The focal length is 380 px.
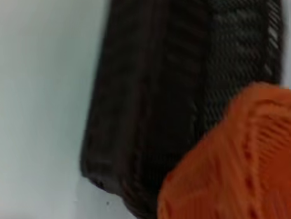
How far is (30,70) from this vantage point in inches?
13.39

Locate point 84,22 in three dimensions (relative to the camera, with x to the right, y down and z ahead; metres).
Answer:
(-0.061, -0.086, 0.380)

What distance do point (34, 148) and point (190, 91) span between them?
210mm

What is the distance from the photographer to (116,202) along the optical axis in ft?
1.266

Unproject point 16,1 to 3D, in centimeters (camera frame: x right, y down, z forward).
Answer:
(-11.5, -9.6, 34.1)

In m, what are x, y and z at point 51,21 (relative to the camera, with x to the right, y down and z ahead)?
(-0.088, -0.082, 0.359)

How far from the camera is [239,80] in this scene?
0.437m

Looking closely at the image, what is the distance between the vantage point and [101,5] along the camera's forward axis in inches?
15.59

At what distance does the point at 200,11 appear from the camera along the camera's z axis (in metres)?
0.482

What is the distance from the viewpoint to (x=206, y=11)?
48.6 cm

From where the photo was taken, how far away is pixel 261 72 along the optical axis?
1.379 ft

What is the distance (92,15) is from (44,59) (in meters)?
0.073

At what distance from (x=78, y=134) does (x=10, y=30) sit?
0.110 meters

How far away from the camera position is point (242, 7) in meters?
0.451

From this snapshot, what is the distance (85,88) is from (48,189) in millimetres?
101

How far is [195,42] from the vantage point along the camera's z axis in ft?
1.557

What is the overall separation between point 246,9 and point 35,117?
268 millimetres

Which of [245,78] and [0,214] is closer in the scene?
[0,214]

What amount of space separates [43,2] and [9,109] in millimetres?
106
